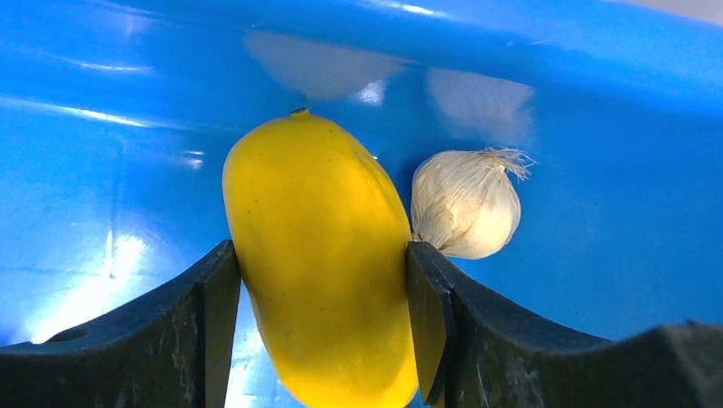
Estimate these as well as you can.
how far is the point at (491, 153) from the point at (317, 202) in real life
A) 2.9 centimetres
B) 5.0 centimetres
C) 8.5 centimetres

C

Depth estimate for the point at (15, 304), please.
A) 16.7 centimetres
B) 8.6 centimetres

A

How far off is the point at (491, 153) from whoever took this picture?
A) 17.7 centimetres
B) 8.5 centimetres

A

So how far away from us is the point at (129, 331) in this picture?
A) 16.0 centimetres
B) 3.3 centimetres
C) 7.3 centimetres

C

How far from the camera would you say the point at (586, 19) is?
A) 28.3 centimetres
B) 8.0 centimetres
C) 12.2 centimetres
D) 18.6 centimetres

B

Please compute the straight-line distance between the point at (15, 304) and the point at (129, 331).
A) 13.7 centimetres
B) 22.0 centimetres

A

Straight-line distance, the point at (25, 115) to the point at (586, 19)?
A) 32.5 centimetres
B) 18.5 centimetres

B

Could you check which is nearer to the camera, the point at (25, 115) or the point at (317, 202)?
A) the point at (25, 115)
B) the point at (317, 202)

B

